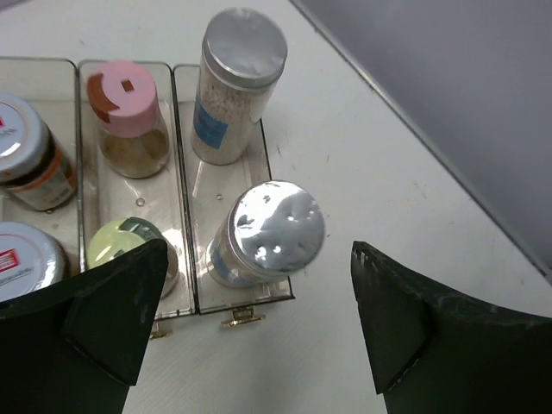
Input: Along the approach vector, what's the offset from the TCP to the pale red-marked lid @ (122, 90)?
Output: About 0.135 m.
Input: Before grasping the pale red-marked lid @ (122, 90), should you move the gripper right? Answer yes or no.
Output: No.
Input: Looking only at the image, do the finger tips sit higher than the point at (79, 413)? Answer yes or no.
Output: Yes.
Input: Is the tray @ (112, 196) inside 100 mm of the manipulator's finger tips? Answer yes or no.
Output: No.
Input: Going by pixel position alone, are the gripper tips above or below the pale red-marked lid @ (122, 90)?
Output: Below.
